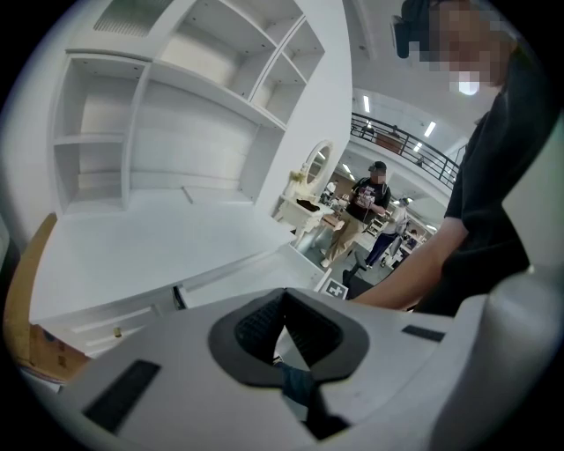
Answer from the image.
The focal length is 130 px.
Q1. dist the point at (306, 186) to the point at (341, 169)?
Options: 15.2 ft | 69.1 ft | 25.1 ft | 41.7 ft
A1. 15.2 ft

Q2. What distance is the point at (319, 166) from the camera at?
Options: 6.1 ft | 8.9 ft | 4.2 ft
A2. 6.1 ft

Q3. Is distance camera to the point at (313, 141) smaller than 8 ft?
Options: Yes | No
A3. Yes

